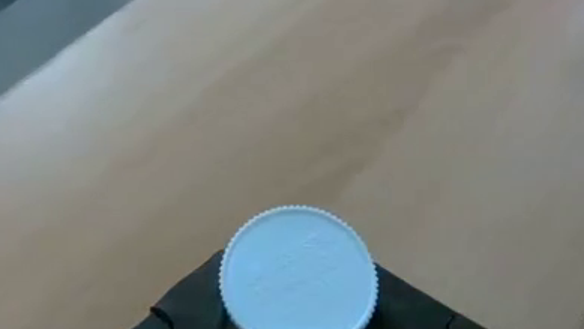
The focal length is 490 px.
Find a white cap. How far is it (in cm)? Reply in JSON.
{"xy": [299, 284], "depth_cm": 8.0}
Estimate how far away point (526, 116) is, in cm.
34.3
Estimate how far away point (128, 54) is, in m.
0.302
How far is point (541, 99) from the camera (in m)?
0.349
